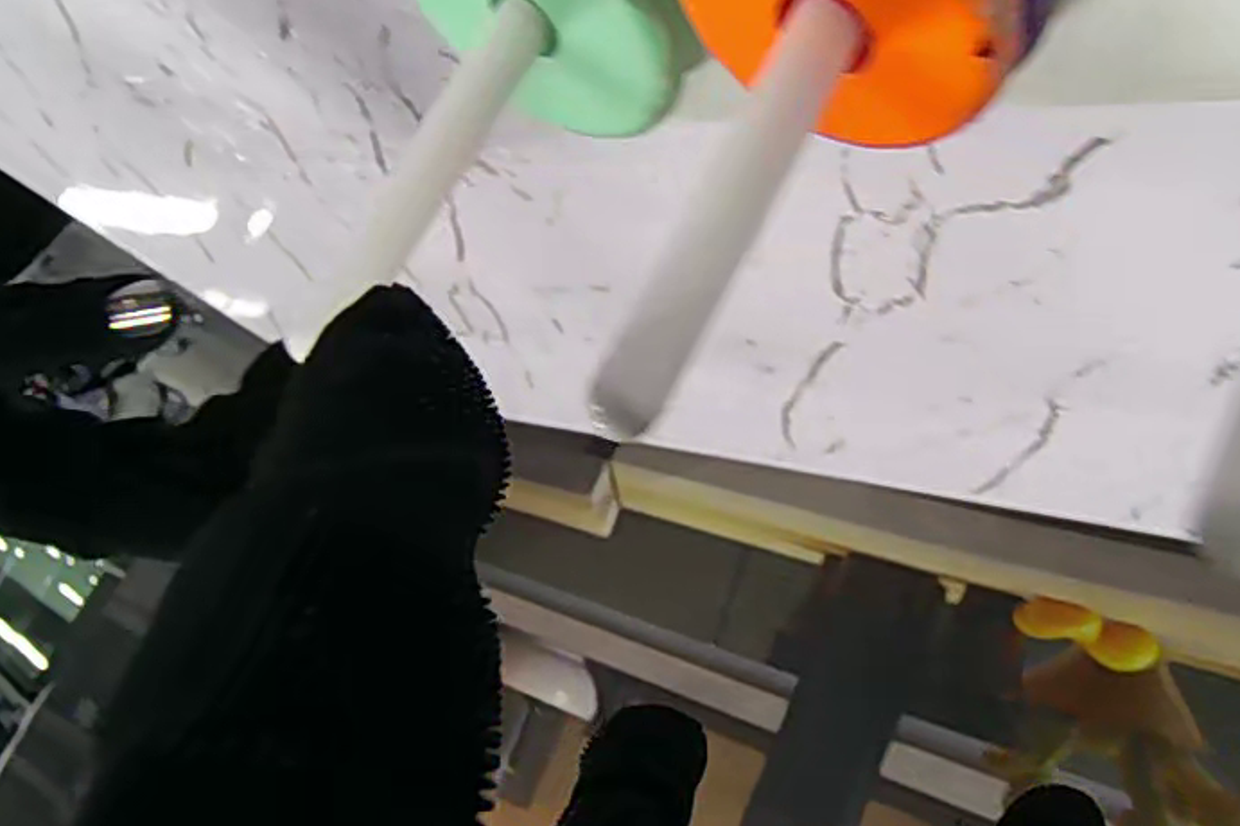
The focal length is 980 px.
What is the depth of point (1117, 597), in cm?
61.6
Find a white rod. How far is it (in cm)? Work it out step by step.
Location: (820, 35)
Edges: (610, 435), (839, 3)
Apparent size = sqrt((839 - 610)**2 + (435 - 3)**2) = 489 px
Real size ~ 6.4 cm
Depth = focal length * real size / apparent size = 980 * 6.4 / 489 = 12.8 cm
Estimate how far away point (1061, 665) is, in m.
0.63
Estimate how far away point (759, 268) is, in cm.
33.2
